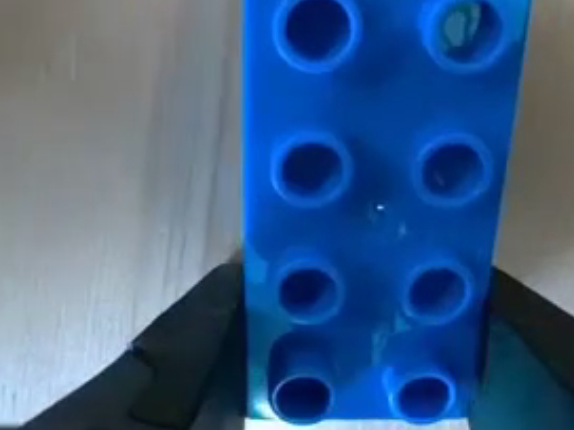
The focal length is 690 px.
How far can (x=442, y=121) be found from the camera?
75 mm

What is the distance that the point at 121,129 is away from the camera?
0.093 m

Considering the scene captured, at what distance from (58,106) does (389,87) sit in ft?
0.151

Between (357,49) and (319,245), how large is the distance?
0.077 feet

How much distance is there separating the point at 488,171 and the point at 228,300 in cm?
3.6

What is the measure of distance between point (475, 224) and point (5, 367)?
0.076 m

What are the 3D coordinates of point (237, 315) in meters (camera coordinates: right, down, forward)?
(-0.006, 0.012, 0.086)

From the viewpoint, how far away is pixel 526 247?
103 mm

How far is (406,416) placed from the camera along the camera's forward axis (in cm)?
8.9

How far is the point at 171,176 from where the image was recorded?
0.316ft

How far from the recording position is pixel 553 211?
100 millimetres

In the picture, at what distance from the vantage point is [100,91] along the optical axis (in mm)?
91

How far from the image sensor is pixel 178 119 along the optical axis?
0.093m

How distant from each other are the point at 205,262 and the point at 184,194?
0.037 feet

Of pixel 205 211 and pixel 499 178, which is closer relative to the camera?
pixel 499 178

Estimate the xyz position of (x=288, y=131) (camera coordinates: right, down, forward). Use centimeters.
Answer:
(0.0, -0.9, 7.5)

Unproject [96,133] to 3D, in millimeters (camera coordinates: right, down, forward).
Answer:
(-26, -11, 93)

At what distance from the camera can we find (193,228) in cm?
10.0

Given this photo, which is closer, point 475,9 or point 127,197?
point 475,9
